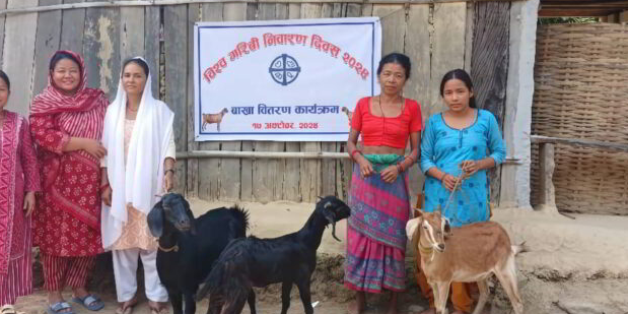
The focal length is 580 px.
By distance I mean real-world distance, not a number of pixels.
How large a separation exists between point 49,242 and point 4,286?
0.39 metres

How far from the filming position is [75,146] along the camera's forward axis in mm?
3772

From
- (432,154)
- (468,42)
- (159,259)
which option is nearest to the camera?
(159,259)

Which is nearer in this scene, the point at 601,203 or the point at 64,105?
the point at 64,105

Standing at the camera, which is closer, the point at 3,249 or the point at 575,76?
the point at 3,249

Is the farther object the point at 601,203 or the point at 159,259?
the point at 601,203

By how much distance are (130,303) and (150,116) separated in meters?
1.32

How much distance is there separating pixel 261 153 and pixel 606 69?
2.93 meters

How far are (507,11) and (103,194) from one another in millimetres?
3237

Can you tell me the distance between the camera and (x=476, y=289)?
3.94m

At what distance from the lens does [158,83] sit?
482 centimetres

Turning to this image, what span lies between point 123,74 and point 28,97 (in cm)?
163

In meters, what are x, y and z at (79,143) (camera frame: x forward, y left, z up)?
(3.77, 1.54, 0.09)

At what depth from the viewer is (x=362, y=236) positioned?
3760mm

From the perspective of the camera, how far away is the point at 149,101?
12.7ft

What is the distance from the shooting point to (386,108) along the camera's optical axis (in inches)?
146

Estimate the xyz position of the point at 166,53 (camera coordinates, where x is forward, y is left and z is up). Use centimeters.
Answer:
(480, 122, 86)

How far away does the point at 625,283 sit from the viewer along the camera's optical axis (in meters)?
3.85

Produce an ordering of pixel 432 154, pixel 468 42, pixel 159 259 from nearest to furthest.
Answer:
pixel 159 259, pixel 432 154, pixel 468 42

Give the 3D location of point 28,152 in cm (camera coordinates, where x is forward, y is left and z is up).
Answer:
(376, 188, 3)

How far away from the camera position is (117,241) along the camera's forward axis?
3863mm

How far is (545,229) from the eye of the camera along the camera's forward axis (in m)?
4.25

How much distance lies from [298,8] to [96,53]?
5.67ft
